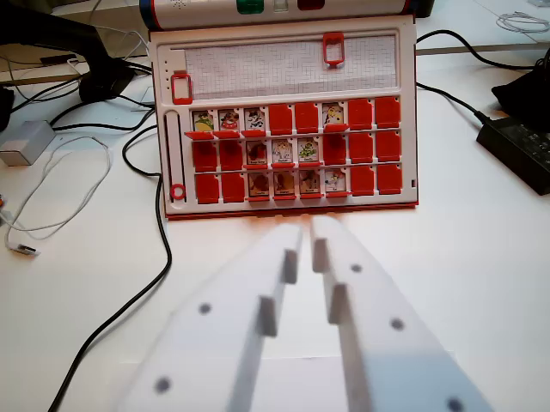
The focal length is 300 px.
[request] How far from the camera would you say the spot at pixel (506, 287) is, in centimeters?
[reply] Around 29.0cm.
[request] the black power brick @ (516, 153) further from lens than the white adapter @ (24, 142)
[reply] no
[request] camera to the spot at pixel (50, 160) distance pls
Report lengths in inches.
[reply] It's about 18.3in away.
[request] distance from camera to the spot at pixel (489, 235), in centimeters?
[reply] Around 32.8cm.
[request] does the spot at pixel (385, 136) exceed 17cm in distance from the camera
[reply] yes
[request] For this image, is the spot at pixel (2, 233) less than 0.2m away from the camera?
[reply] no
